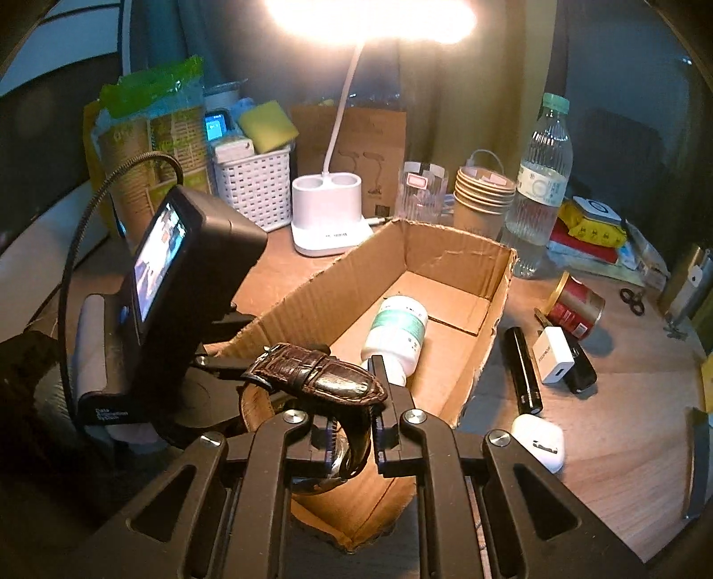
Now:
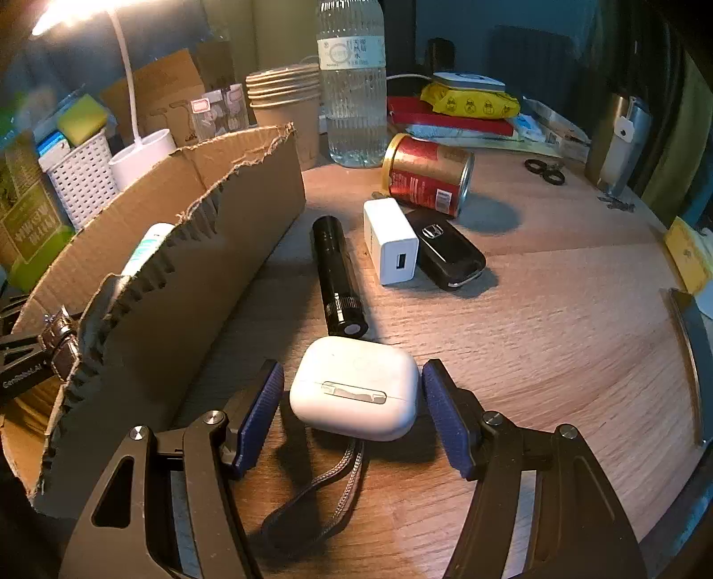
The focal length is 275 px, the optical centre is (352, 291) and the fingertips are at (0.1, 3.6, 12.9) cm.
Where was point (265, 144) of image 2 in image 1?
[484, 252]
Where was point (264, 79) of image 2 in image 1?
[478, 185]
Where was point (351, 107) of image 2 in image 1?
[530, 230]
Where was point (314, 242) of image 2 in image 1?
[505, 343]
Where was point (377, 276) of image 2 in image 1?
[541, 377]
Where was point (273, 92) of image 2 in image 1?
[482, 201]
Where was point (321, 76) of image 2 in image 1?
[517, 197]
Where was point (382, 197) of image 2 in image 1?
[541, 314]
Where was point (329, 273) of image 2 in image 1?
[525, 373]
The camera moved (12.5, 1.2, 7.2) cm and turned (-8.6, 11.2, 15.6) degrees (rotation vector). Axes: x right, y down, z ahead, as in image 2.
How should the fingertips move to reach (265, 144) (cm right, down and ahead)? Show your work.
Match in image 1: (484, 252)
Lens distortion: too large to triangulate
Depth by eye: about 17.7 cm
Right of the camera: about -6.5 cm
Down from the camera: about -11.0 cm
Offset = (right, down, depth) - fingertips = (-6.5, -11.0, 17.7) - (0.1, 3.6, 12.9) = (-6.6, -14.6, 4.8) cm
Would closing now pinch that exact spot? no
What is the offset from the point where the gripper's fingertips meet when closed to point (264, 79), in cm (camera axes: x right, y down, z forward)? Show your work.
Match in image 1: (478, 185)
Lens distortion: too large to triangulate
Depth by eye: about 17.7 cm
Right of the camera: about -7.7 cm
Down from the camera: about -18.5 cm
Offset = (right, down, depth) - fingertips = (-7.7, -18.5, 17.7) - (0.1, 3.6, 12.9) = (-7.8, -22.1, 4.8) cm
Would closing now pinch that exact spot? no
